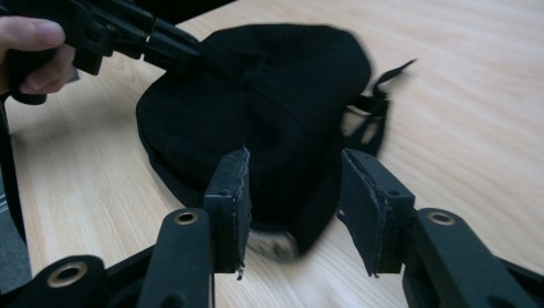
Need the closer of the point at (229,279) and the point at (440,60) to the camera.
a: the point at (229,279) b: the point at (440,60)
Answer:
a: the point at (229,279)
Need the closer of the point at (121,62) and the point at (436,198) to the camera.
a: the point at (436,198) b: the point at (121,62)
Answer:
a: the point at (436,198)
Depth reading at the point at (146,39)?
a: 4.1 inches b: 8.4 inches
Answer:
b: 8.4 inches
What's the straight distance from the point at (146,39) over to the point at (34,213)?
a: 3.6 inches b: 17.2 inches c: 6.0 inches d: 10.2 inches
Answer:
c: 6.0 inches
